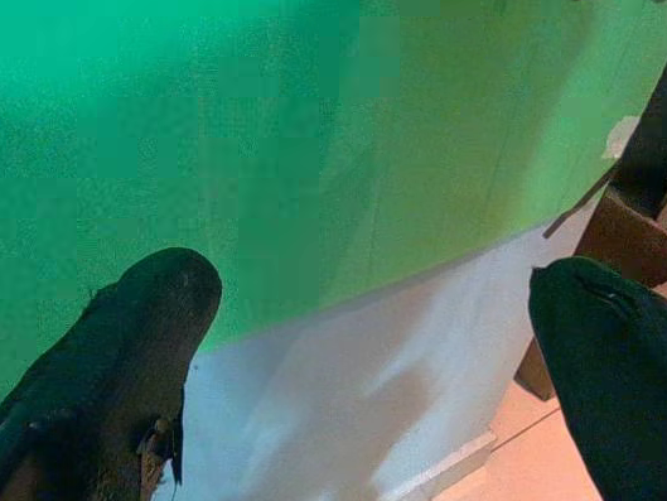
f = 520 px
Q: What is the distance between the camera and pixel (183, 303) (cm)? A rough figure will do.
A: Approx. 8 centimeters
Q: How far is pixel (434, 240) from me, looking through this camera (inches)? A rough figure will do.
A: Approx. 17 inches
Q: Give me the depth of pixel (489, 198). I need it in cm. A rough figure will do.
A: Approx. 44 centimeters
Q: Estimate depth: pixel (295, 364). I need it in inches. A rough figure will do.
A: Approx. 17 inches
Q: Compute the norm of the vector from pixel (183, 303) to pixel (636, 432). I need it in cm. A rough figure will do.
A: Approx. 7 centimeters
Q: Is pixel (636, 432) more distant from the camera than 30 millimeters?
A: Yes
